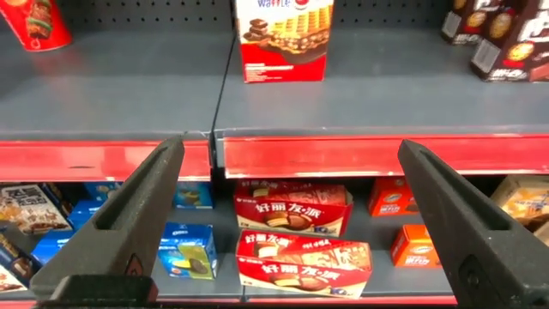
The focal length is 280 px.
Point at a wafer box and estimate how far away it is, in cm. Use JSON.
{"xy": [283, 26], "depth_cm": 31.3}
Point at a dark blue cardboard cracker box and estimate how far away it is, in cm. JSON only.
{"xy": [187, 256], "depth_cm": 53.6}
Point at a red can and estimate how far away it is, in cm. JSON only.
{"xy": [33, 15], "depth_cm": 39.3}
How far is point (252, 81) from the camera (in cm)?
35.3
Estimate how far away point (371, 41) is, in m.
0.46
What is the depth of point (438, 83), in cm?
35.5
